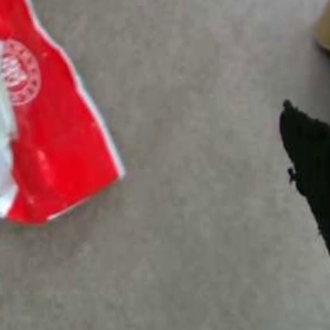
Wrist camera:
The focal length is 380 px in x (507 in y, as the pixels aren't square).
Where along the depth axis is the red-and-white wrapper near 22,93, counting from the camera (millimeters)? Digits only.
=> 236
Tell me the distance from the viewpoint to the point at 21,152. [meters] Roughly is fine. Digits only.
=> 0.22
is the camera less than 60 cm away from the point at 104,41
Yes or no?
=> yes
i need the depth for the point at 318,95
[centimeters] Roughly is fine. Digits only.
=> 42
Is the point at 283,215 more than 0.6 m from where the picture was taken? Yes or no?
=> no
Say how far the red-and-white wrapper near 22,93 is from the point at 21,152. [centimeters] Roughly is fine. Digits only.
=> 3
